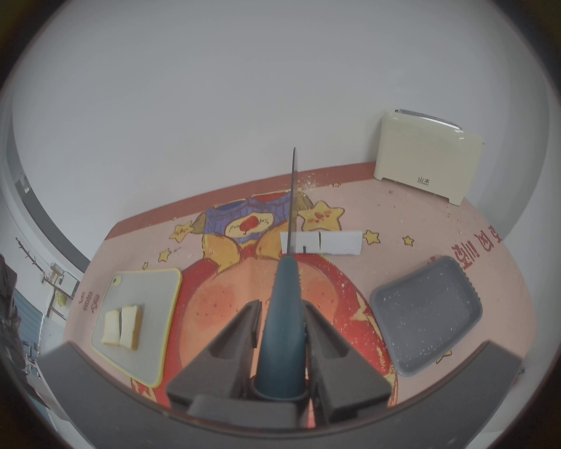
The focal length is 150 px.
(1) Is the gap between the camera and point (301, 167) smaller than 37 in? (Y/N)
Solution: Y
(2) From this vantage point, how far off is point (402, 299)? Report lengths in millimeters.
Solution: 141
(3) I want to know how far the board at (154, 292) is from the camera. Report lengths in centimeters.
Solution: 20.5
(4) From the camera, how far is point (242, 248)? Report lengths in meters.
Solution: 0.249
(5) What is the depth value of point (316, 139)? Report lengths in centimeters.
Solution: 34.5
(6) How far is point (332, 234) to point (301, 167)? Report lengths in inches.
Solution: 10.2
